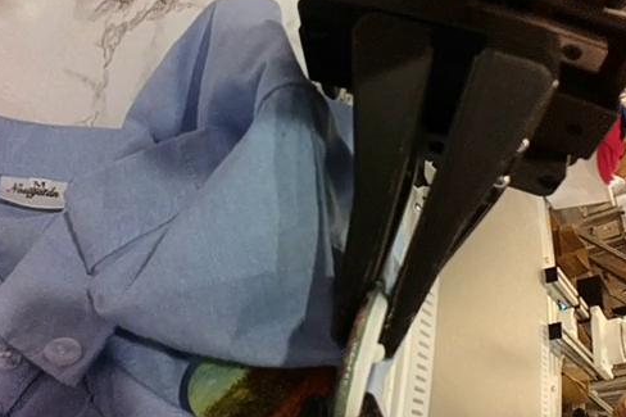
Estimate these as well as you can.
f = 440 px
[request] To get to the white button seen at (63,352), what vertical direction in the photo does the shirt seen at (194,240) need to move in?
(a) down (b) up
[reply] a
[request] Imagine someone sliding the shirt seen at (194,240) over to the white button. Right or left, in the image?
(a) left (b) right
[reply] a
